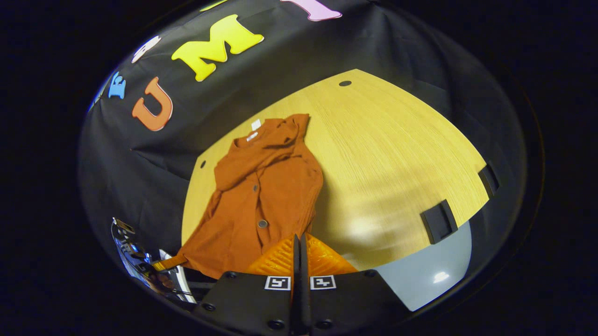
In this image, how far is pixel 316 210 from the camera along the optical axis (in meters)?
0.301

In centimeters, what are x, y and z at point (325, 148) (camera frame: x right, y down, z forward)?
(6.7, -6.9, 37.8)

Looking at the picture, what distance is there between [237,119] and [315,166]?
1.994 feet

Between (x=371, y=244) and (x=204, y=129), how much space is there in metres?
0.916

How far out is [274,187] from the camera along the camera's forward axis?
37.6 centimetres

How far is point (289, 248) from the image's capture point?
0.376ft

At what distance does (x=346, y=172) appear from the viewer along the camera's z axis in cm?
31.4

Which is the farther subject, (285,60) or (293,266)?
(285,60)

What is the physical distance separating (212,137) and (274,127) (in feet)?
1.609

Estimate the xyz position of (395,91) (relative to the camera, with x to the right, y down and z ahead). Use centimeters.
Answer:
(33.2, -31.7, 36.8)

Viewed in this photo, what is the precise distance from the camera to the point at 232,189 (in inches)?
17.97

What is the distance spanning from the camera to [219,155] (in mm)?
677

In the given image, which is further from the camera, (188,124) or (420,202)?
(188,124)

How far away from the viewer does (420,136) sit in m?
0.261

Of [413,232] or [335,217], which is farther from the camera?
[335,217]

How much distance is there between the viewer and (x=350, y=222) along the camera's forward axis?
0.257 meters

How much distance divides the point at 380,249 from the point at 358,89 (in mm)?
574

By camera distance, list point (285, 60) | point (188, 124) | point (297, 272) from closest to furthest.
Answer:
point (297, 272), point (285, 60), point (188, 124)

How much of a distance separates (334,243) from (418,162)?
0.254 meters

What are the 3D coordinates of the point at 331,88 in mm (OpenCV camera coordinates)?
(134, -397, 534)

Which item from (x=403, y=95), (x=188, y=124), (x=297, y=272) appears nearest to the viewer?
(x=297, y=272)

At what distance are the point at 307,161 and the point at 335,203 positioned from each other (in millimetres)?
136

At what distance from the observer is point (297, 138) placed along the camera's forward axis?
0.419 m
